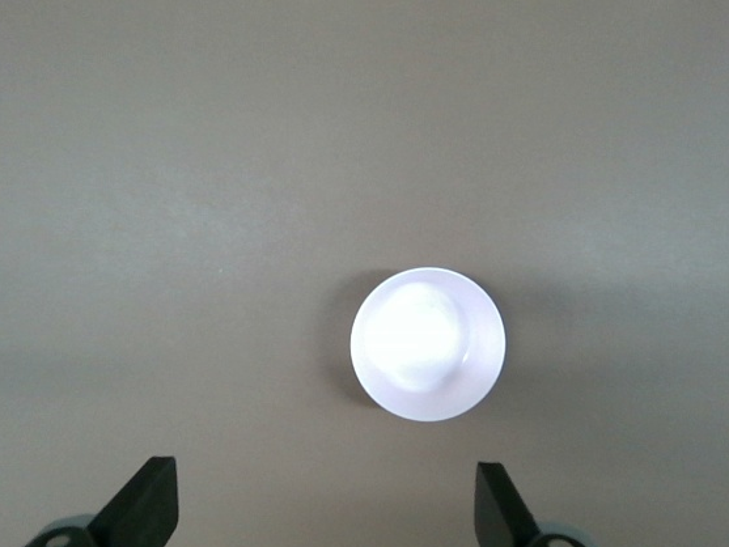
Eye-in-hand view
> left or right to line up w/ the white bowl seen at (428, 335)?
Right, no doubt.
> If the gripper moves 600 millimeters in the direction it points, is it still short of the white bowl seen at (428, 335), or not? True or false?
False
